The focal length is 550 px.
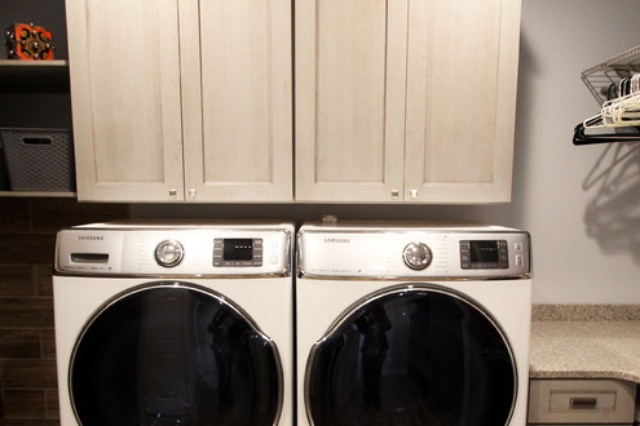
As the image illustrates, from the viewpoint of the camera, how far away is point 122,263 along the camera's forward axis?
5.08 feet

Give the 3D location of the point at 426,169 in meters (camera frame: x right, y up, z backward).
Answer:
(0.36, 0.14, -1.93)

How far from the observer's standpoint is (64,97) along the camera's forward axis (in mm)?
2295

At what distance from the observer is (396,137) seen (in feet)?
6.26

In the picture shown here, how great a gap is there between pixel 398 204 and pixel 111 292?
3.51ft

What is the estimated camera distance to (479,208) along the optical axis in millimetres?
2335

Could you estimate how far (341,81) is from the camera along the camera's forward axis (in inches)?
75.1

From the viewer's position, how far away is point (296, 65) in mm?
1903

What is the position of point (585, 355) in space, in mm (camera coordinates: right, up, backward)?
(899, -489, -1813)

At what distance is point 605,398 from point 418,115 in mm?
1095

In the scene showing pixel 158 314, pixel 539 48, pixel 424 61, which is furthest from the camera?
pixel 539 48

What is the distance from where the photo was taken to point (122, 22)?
6.23 feet

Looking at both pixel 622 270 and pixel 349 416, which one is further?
pixel 622 270

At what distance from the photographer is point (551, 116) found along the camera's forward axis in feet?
7.55

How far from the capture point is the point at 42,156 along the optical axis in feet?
6.36

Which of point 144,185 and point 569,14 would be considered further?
point 569,14

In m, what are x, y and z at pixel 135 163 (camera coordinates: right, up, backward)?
(-0.63, 0.16, -1.92)

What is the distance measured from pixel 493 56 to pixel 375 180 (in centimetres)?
55

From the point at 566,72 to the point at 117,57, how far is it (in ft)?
5.58

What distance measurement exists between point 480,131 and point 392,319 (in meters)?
0.77

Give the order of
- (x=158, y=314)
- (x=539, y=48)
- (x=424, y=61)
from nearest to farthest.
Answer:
(x=158, y=314) → (x=424, y=61) → (x=539, y=48)

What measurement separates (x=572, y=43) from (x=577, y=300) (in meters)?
1.04

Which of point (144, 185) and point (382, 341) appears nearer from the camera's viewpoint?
point (382, 341)
